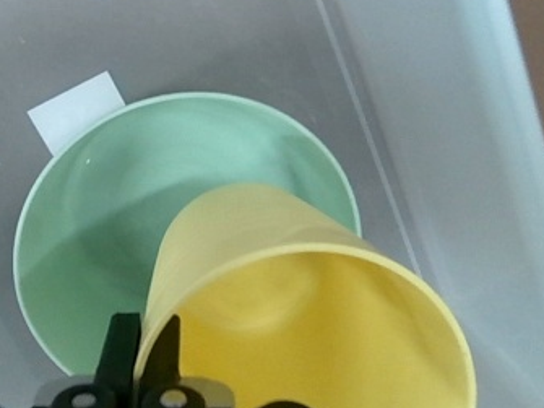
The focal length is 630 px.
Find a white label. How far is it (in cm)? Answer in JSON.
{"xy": [73, 111], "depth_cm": 24.5}
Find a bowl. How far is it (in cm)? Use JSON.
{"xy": [130, 204], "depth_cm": 24.0}
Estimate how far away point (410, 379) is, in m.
0.170
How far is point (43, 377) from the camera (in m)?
0.276
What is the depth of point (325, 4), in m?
0.241
